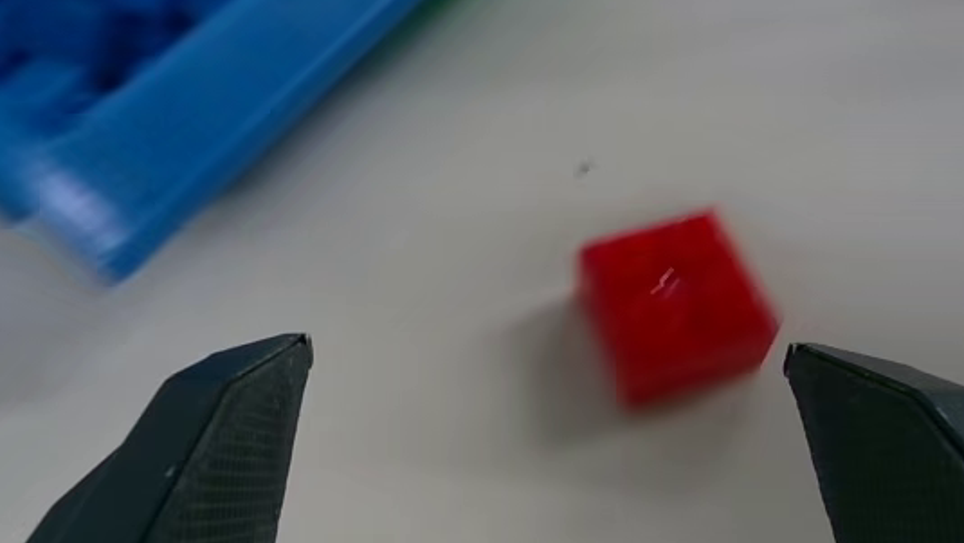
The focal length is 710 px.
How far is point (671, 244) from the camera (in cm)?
15.2
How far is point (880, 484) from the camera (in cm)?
7.9
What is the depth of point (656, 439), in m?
0.142
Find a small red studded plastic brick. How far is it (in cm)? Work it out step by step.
Location: (674, 305)
Edge pixels: (648, 227), (708, 386)
Size in pixels = sqrt((708 - 648)^2 + (386 - 227)^2) = 170 px
Physical size: about 3.6 cm
Depth = focal length * physical size / size in pixels = 710 * 3.6 / 170 = 15.0 cm
